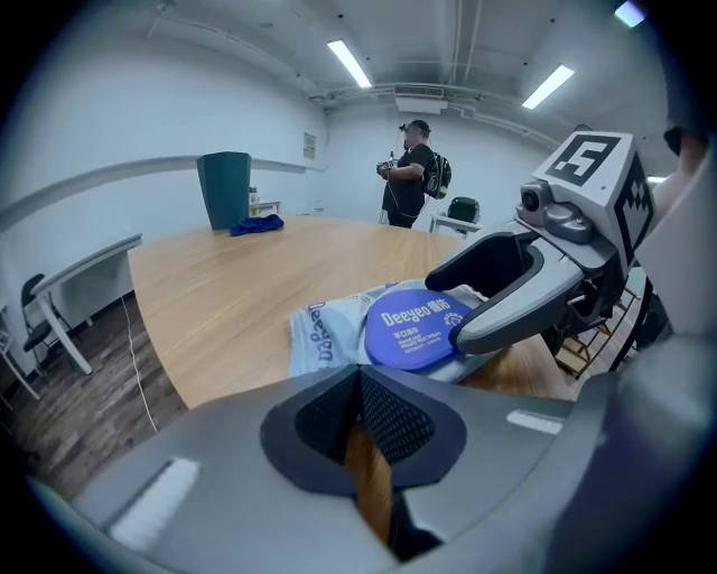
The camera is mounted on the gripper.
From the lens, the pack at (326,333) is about 5 inches away.
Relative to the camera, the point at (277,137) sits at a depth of 89 inches.
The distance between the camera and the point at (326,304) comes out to 6 inches.
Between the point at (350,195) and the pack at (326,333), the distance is 169 inches.
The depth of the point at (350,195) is 151 inches.
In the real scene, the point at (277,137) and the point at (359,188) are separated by 81 inches, point to point.
